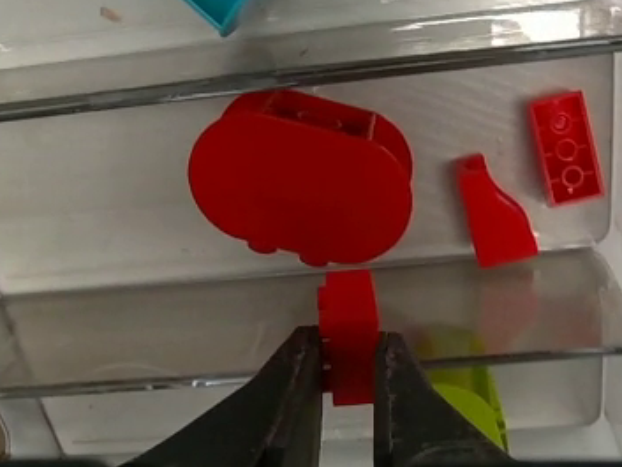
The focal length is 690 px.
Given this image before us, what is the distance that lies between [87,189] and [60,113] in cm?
7.6

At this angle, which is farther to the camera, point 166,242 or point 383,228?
point 166,242

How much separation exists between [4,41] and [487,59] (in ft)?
0.508

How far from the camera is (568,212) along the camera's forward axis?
22.1 cm

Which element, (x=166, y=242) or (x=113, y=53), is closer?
(x=113, y=53)

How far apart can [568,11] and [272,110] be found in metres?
0.090

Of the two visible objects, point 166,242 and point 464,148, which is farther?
point 166,242

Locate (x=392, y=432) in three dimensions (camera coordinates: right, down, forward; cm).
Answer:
(1.0, 2.6, 8.7)

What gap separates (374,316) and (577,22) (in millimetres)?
118

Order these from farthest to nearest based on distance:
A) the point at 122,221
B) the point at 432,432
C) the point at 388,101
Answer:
the point at 122,221
the point at 388,101
the point at 432,432

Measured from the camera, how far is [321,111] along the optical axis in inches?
8.26

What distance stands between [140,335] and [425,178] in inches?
4.12

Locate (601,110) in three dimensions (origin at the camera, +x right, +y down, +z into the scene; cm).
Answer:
(8.9, -3.8, 20.7)

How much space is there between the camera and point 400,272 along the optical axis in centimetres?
23.6

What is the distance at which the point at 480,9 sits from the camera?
201mm

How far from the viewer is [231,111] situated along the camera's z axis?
0.192 meters

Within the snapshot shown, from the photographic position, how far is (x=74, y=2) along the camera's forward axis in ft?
0.715

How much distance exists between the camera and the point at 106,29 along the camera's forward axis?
0.720 feet

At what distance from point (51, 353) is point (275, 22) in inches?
4.86

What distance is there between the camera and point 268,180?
194mm

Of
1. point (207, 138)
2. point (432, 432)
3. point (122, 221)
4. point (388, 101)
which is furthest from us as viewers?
point (122, 221)

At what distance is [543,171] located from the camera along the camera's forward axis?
20.2 centimetres

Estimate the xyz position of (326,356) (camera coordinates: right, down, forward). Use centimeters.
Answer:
(0.3, 2.5, 13.7)
